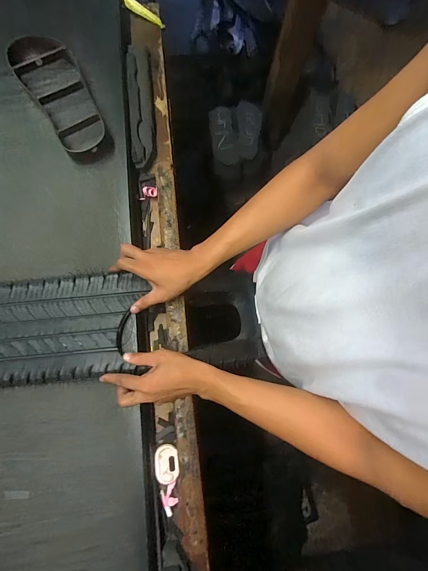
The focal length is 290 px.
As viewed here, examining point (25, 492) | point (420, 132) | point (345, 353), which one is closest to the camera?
point (420, 132)

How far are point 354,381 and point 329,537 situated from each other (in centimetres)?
145.4

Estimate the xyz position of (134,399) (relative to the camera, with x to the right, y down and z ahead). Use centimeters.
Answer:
(-12.3, 17.7, 44.1)

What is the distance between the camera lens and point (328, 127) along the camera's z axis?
1347 mm

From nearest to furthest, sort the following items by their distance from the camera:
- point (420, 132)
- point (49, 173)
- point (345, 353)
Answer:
point (420, 132), point (345, 353), point (49, 173)

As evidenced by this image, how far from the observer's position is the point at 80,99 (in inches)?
21.67

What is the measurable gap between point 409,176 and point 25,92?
0.665 m

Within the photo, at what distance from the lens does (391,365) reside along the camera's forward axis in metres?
0.230

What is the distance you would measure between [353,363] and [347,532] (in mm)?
1497

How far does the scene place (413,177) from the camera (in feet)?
0.676

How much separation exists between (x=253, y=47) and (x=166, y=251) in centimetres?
168.2

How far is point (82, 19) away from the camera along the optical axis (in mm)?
564

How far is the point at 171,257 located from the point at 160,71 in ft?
1.579

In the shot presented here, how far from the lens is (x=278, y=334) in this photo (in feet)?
1.450

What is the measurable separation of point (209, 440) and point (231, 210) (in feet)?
3.956

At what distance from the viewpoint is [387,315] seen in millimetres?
238

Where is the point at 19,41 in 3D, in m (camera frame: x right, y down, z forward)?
(-0.365, -0.456, 0.540)

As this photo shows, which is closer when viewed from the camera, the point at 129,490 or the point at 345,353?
the point at 345,353

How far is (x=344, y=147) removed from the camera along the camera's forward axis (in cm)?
34.0

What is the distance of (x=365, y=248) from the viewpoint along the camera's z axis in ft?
0.853

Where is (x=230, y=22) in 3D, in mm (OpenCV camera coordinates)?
(81, -1352, 1512)

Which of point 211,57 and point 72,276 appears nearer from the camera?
point 72,276

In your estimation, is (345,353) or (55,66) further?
(55,66)
